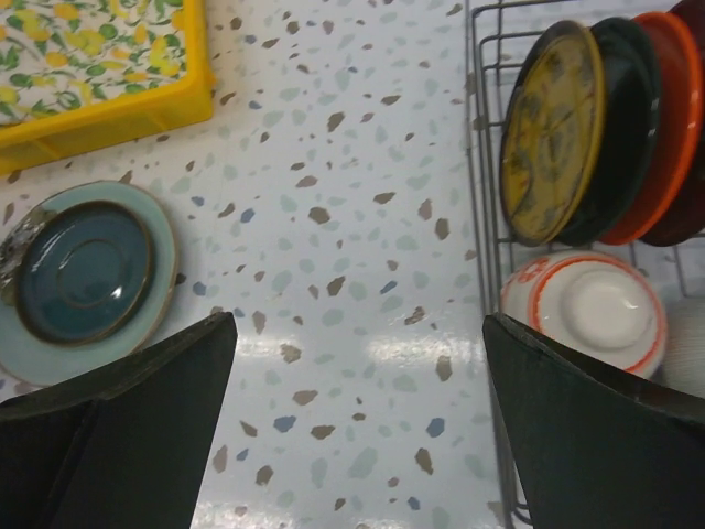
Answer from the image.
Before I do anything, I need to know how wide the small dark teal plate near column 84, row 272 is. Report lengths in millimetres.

139 mm

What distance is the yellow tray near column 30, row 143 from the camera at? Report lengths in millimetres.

432 mm

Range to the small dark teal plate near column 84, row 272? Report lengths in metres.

0.406 m

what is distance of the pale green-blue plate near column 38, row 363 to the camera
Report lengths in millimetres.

381 mm

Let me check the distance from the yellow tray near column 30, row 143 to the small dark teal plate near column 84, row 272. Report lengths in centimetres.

15.1 cm

